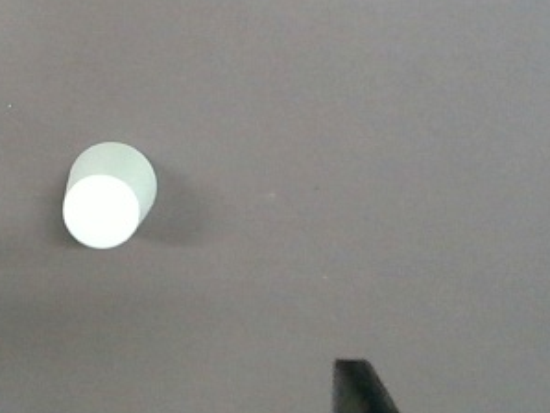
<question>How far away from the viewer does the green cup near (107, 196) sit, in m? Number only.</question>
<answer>0.506</answer>
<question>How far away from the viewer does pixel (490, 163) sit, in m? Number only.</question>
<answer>0.632</answer>
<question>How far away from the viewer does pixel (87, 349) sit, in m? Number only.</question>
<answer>0.632</answer>
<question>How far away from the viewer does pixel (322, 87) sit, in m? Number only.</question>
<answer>0.598</answer>
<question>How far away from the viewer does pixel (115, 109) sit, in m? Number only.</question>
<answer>0.581</answer>
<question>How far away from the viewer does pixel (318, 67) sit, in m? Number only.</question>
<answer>0.593</answer>
